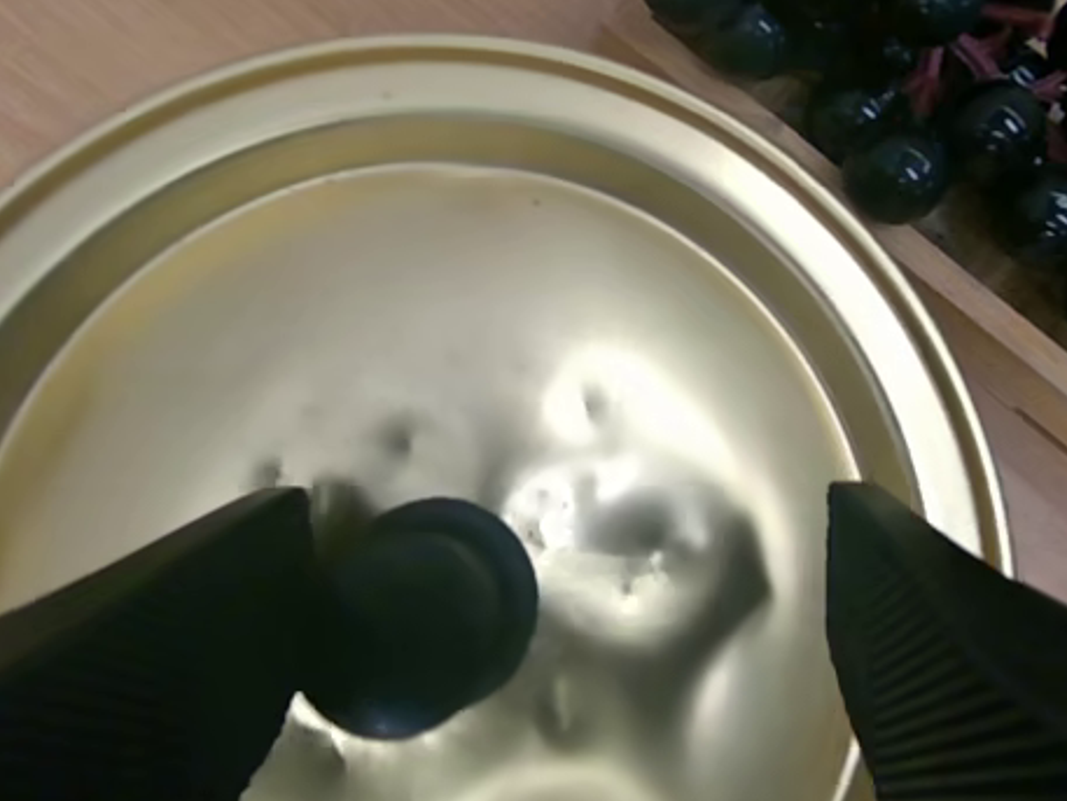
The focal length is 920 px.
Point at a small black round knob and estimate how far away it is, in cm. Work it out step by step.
Pixel: (421, 615)
Endpoints: (411, 736), (433, 499)
Apparent span = sqrt((433 - 411)^2 + (736 - 499)^2) = 238 px
Physical span ≈ 2.9 cm
Distance from the camera = focal length * physical span / apparent span = 920 * 2.9 / 238 = 11.2 cm
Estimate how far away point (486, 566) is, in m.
0.119
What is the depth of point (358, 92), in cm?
13.9
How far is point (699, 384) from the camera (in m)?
0.140
